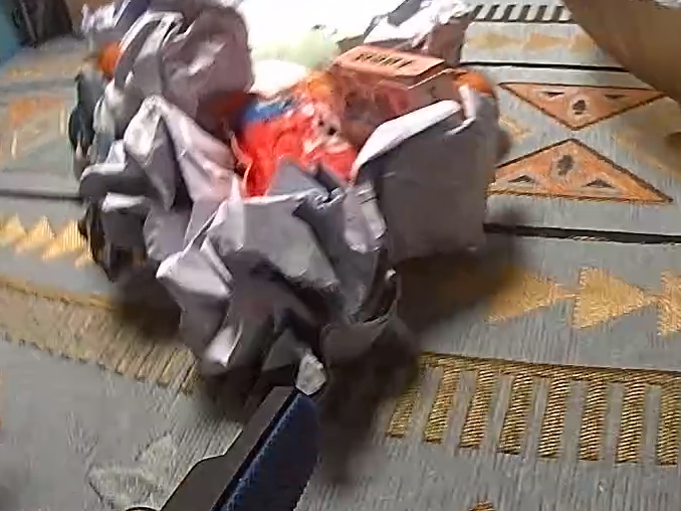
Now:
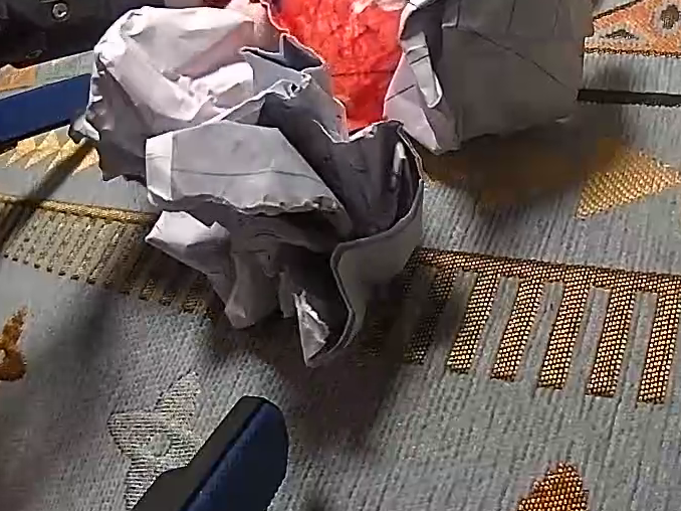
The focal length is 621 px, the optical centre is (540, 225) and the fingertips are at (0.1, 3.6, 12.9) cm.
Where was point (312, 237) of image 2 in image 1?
[312, 314]
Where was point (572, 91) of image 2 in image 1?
[479, 225]
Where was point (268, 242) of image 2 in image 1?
[282, 308]
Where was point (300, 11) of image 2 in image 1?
[260, 145]
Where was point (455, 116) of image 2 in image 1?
[393, 244]
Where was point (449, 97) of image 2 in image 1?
[390, 229]
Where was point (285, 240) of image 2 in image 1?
[294, 311]
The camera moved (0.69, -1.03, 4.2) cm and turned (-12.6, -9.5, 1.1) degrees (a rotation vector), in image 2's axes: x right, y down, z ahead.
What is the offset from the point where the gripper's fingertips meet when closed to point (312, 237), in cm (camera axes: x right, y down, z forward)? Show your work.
Match in image 1: (312, 314)
Lens distortion: too large to triangulate
Depth ≈ 12.4 cm
Right of the camera ≈ -4.8 cm
Down from the camera ≈ 0.3 cm
Offset = (right, down, depth) − fingertips = (-4.8, 0.3, 12.4) − (0.1, 3.6, 12.9) = (-4.9, -3.3, -0.5) cm
Between the fingers? no
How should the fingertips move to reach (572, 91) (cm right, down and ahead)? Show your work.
Match in image 1: (479, 225)
Lens distortion: small
Without the rotation = (479, 225) rotated by (12.6, 9.5, -1.1) degrees = (581, 86)
Parallax in x = 581 − 572 = 9 px, too small to triangulate
Depth ≈ 16.2 cm
Right of the camera = (x − centre x) × depth ÷ focal length = (572 − 540) × 16.2 ÷ 621 = 0.8 cm
Down from the camera = (y − centre y) × depth ÷ focal length = (91 − 225) × 16.2 ÷ 621 = -3.5 cm
Offset = (right, down, depth) − fingertips = (0.8, -3.5, 16.2) − (0.1, 3.6, 12.9) = (0.7, -7.1, 3.3) cm
Between the fingers? no
